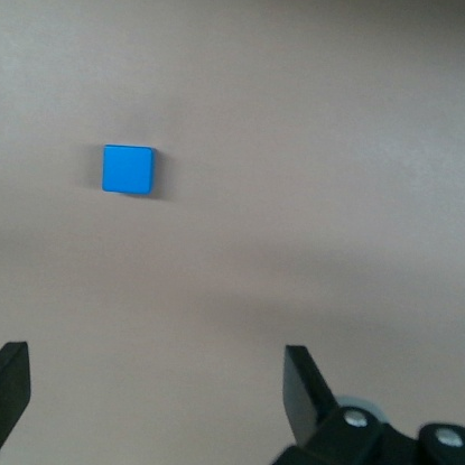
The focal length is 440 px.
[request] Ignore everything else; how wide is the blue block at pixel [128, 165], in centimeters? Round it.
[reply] about 5 centimeters
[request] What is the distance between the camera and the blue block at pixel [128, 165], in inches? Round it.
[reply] about 18 inches
